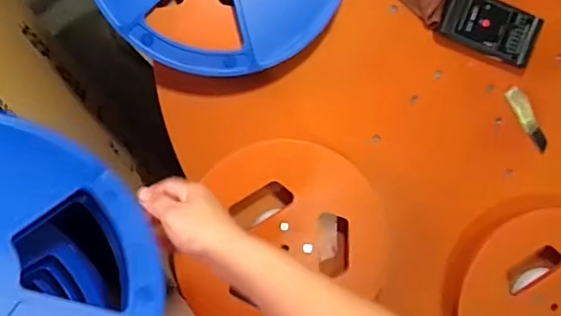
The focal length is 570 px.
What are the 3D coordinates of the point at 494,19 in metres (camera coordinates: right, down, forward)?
(0.279, -0.182, 0.735)

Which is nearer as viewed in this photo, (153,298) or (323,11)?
(153,298)

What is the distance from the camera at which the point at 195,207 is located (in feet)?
1.659

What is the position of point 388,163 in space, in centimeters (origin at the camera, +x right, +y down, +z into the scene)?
(15.6, 0.6, 83.0)

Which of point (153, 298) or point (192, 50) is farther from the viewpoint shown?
point (192, 50)

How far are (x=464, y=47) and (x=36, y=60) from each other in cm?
62.8

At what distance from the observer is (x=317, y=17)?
687 mm

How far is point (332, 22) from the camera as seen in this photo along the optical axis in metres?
0.725

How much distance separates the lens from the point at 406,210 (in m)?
0.865

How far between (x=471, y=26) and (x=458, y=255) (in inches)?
12.30

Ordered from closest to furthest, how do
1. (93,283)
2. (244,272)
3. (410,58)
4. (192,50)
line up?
(244,272)
(93,283)
(192,50)
(410,58)

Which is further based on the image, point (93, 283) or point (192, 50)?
point (192, 50)

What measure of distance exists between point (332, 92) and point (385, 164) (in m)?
0.135

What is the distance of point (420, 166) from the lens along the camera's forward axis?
838 mm

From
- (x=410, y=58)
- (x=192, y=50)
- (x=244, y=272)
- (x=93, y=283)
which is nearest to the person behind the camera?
(x=244, y=272)

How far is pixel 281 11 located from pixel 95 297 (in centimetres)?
37.9

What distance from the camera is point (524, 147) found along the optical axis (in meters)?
0.797

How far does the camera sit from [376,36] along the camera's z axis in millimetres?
756

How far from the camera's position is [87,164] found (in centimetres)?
53.1

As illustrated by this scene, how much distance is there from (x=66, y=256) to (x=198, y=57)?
0.878ft

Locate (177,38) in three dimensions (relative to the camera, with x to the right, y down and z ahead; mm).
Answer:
(-124, -143, 665)

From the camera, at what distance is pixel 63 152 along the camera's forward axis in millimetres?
527

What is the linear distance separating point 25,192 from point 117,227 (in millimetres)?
84
